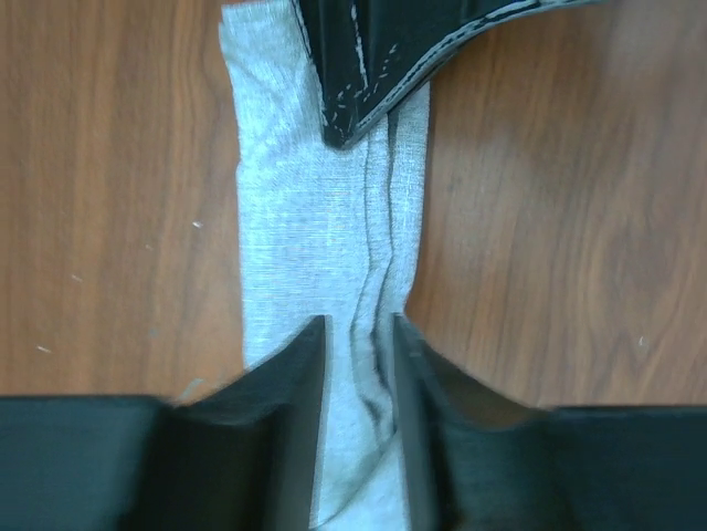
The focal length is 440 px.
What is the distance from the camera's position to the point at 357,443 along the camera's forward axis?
0.212 metres

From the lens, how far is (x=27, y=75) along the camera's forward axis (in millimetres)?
226

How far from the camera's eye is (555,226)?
0.662 feet

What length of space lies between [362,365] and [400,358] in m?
0.096

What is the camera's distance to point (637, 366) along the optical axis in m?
0.205

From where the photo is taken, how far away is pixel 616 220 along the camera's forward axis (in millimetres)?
198

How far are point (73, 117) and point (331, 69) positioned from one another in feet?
0.497

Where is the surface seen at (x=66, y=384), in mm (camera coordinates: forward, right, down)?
(249, -171, 65)

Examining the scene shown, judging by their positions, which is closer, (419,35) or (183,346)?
(419,35)

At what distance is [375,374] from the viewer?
0.208m

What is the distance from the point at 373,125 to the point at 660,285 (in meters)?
0.150

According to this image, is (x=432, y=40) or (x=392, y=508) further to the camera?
(x=392, y=508)

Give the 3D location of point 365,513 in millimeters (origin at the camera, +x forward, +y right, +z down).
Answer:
(201, 1, 113)

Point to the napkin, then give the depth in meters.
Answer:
(309, 221), 0.199 meters

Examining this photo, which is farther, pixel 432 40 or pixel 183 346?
pixel 183 346

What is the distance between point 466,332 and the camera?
0.214m

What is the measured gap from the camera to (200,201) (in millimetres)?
223

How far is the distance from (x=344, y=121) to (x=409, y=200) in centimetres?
4.5
